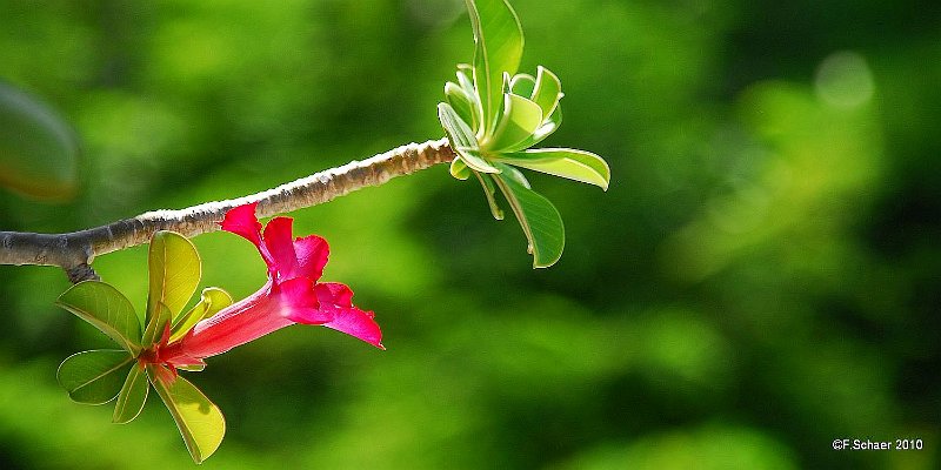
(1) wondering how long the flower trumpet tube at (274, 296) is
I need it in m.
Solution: About 0.051 m.
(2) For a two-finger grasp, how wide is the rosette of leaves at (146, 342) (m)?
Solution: About 0.049 m.
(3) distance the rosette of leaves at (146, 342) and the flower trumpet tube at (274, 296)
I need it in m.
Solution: About 0.042 m.
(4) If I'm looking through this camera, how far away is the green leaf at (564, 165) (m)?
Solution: About 0.453 m.
